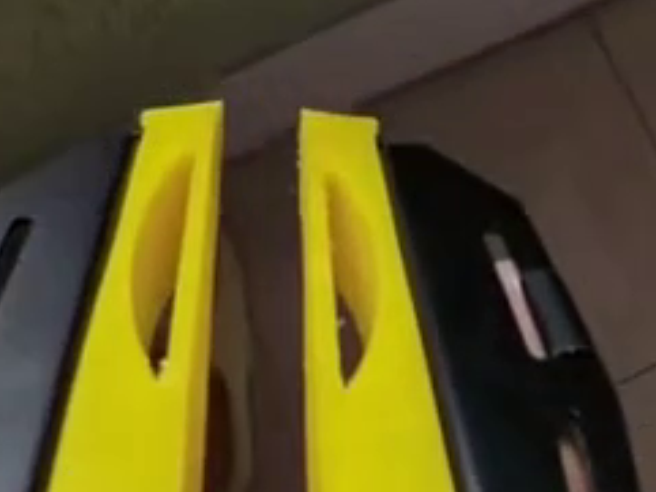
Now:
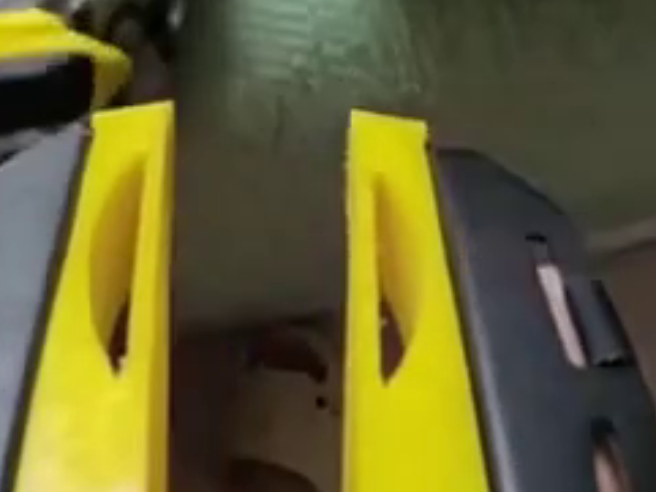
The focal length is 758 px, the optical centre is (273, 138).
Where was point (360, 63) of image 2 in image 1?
out of view
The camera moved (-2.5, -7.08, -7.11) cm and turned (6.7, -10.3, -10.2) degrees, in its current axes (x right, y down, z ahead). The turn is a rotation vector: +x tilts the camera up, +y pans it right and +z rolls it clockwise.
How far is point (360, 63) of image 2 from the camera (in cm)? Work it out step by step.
In image 1: out of view, so can't triangulate
Depth by eye ~ 33.8 cm
